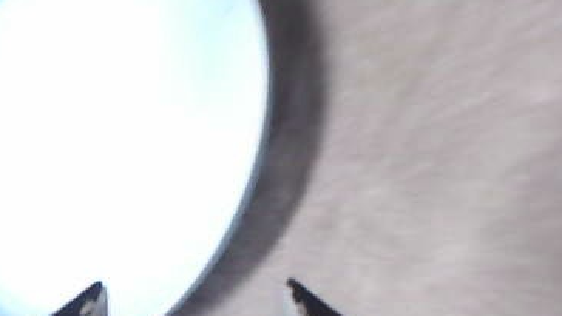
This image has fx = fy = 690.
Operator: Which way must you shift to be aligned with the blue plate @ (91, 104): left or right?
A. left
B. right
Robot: A
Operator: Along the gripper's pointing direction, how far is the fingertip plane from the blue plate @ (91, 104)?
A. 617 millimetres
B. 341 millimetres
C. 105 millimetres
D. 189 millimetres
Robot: D
